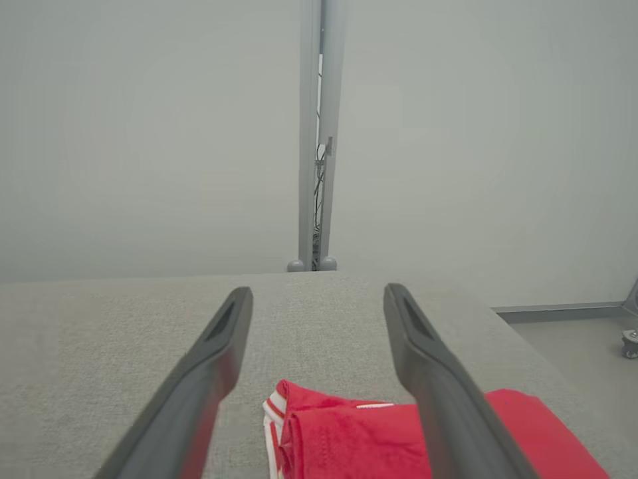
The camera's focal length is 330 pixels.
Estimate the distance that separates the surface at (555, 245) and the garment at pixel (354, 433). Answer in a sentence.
The segment joining the surface at (555, 245) and the garment at pixel (354, 433) has a length of 83.1 cm.
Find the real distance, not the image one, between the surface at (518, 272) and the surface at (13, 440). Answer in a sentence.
The estimated distance from the surface at (13, 440) to the surface at (518, 272) is 92.7 cm.
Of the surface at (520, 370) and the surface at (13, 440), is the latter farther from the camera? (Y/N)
N
